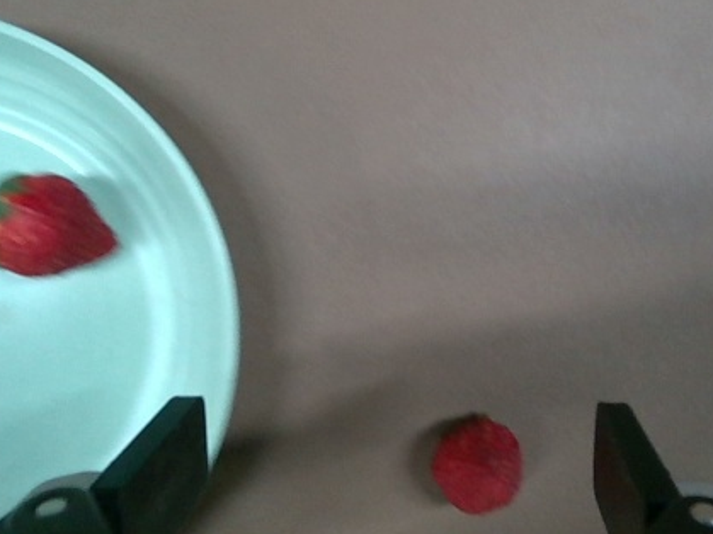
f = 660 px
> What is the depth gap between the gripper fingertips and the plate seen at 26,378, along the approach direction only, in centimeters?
4.4 cm
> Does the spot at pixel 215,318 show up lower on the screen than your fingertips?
no
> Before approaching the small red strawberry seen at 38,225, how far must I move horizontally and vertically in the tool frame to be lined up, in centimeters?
left 10.4 cm / up 5.0 cm
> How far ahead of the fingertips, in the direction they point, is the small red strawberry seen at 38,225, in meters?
0.026 m
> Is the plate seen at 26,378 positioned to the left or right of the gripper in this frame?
left
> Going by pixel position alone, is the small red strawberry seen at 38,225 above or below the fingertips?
above
